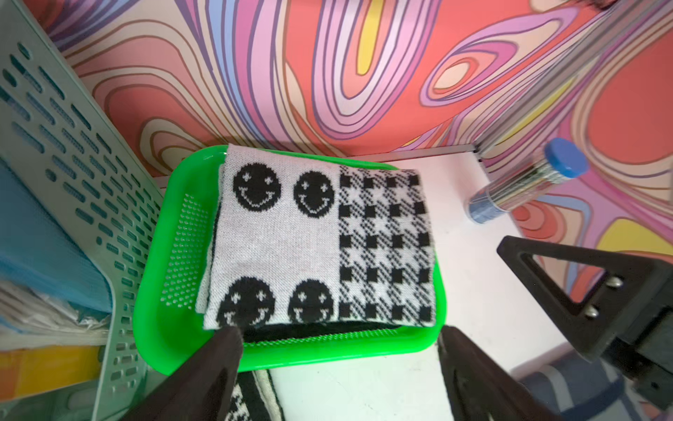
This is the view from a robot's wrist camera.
further back: the surface at (292, 401) or the surface at (476, 79):
the surface at (476, 79)
range to the surface at (261, 265):
281 millimeters
distance camera to the surface at (525, 44):
430 millimeters
farther object (the surface at (446, 249) | the surface at (64, 392)):
the surface at (446, 249)
